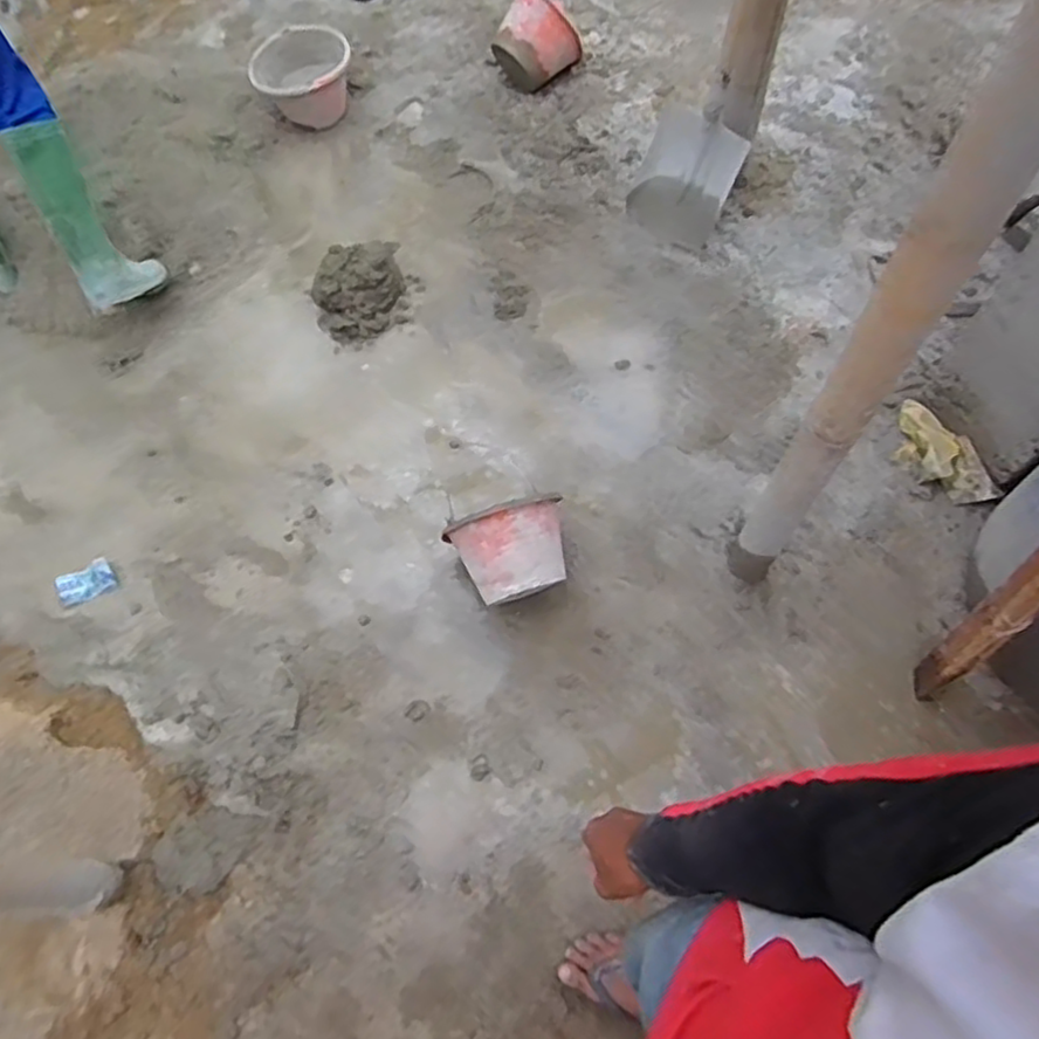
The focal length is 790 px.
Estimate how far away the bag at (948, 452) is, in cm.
161.5
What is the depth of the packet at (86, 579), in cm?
156.2
